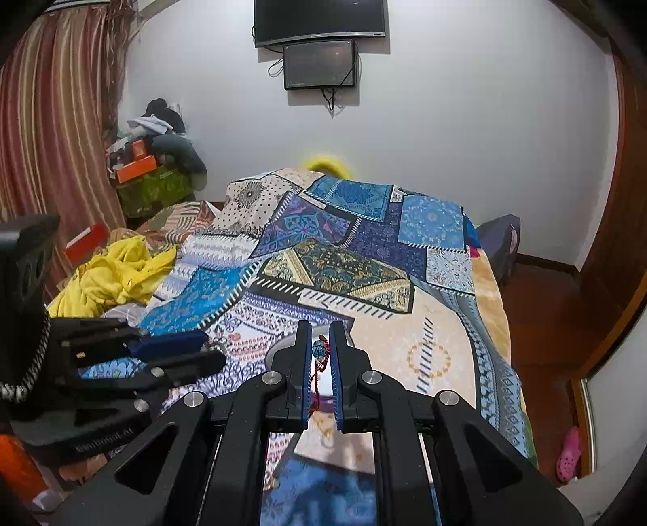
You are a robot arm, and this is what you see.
Pixel (413, 142) is at a depth of 46.0 inches.
The distance between the lens and pixel (494, 424) is 6.5 inches.
Pixel (136, 157) is at a depth of 45.3 inches.
In the real scene, pixel (200, 79) and pixel (293, 154) are separated by 35.2 inches, point to point.
